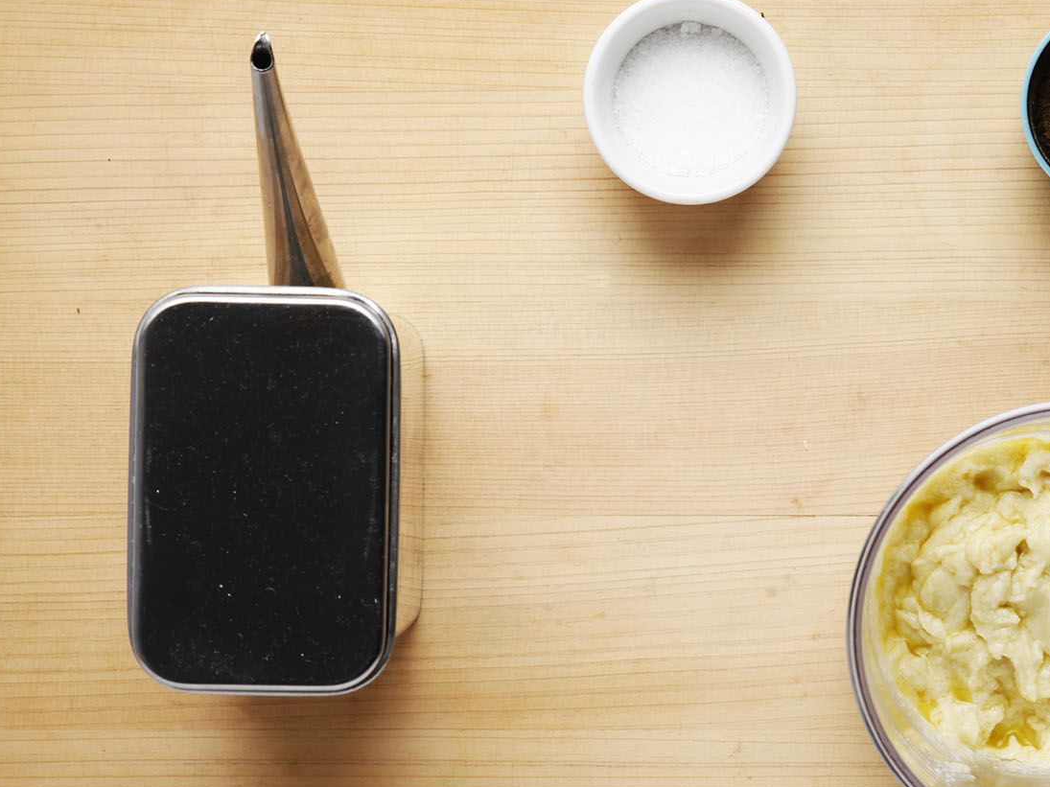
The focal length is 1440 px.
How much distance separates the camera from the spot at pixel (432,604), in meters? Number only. 0.54
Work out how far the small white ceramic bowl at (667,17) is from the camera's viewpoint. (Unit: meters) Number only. 0.52
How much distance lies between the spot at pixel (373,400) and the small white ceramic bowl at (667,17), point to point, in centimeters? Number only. 18
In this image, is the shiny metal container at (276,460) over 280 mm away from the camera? yes
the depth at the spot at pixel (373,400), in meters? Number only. 0.46
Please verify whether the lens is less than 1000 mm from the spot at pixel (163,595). yes
